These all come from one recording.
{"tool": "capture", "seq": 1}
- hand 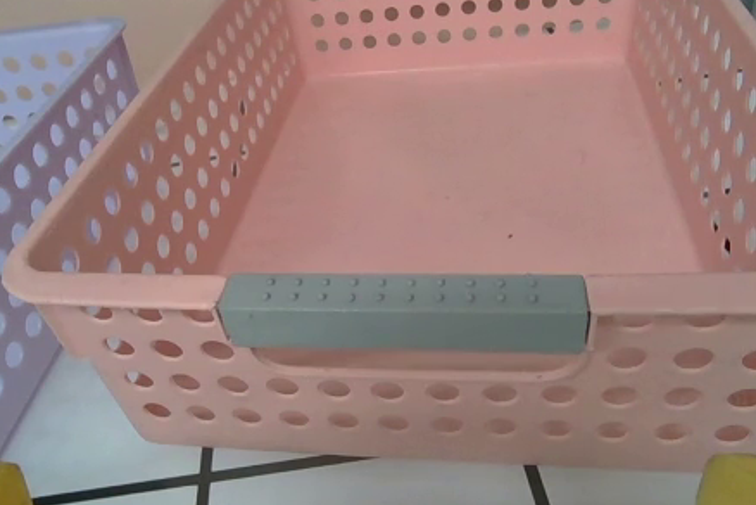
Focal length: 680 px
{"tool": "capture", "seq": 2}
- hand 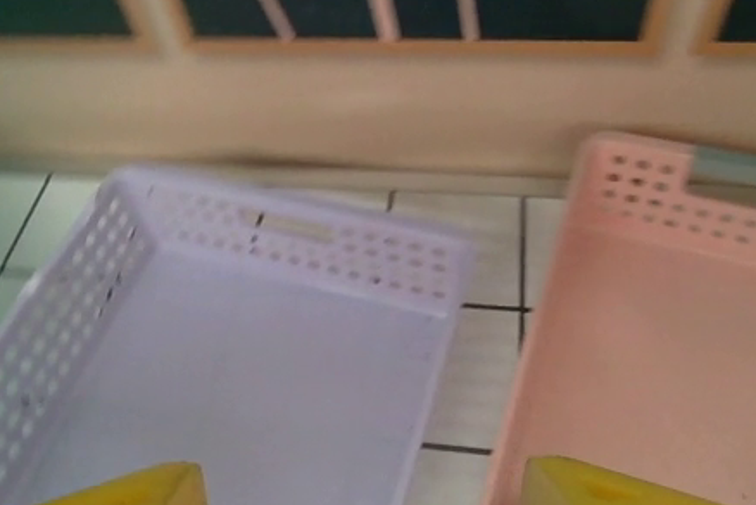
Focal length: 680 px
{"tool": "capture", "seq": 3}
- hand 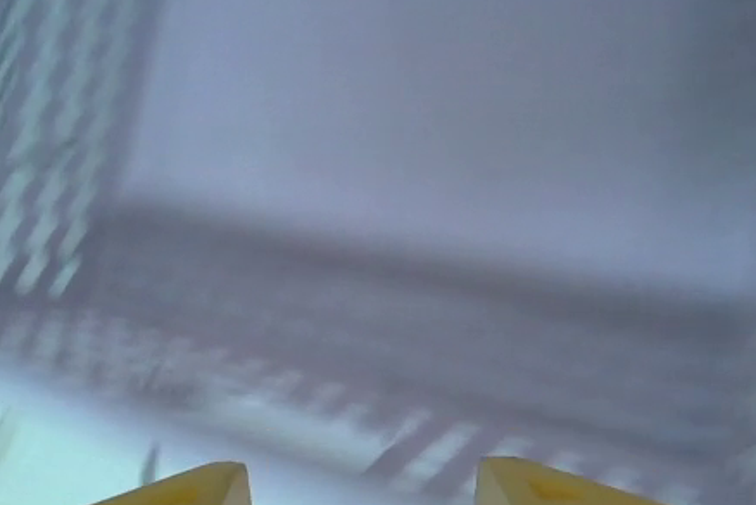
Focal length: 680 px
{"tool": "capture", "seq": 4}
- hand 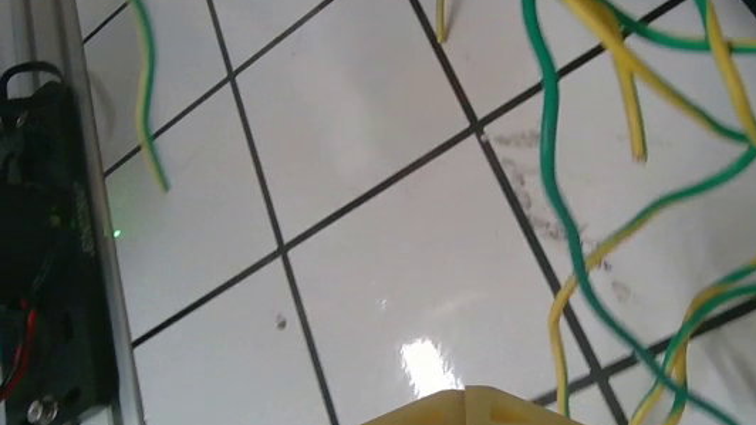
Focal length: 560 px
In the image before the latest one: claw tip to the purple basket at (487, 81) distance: 17.2 cm
